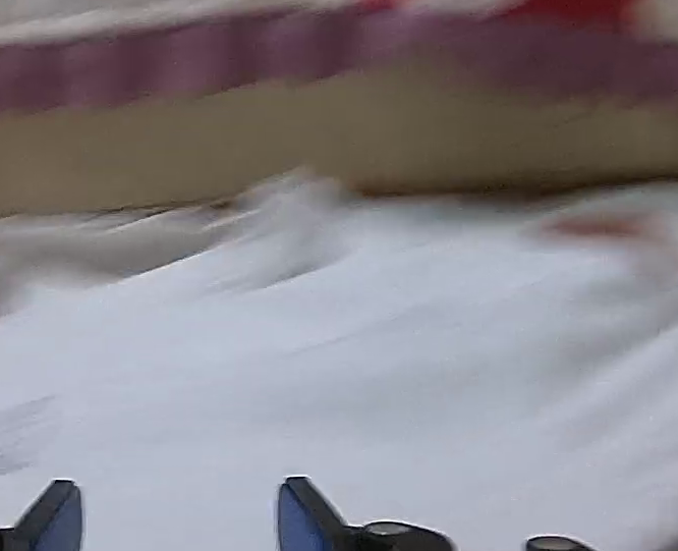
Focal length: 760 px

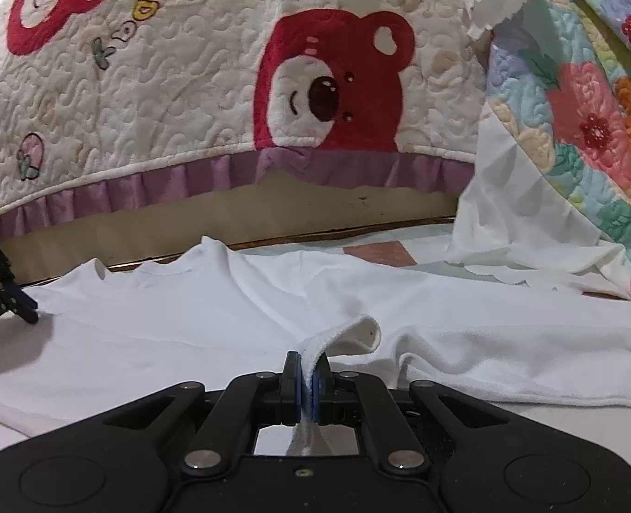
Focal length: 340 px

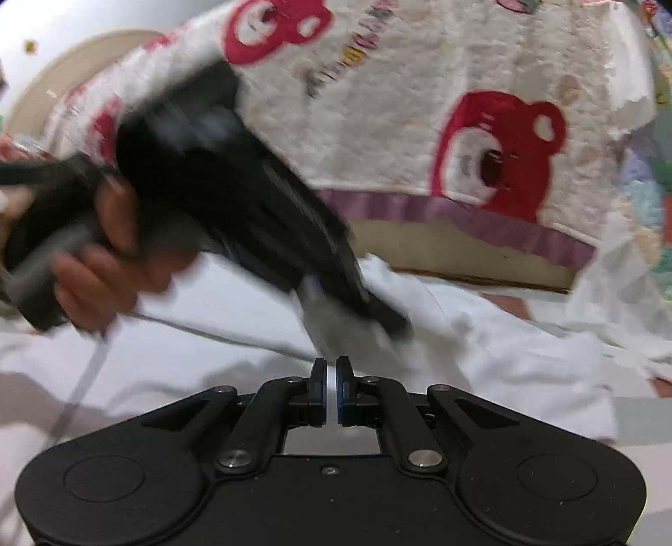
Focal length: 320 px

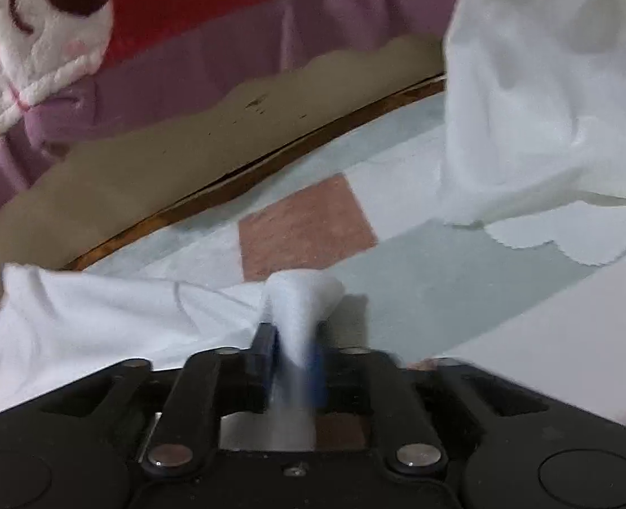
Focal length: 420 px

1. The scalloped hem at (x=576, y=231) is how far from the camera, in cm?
14.7
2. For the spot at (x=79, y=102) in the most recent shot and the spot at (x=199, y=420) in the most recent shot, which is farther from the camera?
spot at (x=79, y=102) in the most recent shot
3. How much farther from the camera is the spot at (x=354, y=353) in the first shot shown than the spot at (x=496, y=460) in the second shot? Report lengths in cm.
28.6
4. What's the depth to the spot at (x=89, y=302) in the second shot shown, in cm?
34.4
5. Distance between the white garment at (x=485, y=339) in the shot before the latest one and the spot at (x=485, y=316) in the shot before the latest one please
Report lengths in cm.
5.3
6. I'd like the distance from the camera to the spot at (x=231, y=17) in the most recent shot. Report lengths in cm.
19.6
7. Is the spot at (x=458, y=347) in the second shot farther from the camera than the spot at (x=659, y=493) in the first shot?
No
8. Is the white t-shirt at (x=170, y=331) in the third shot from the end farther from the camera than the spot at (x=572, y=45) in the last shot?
Yes
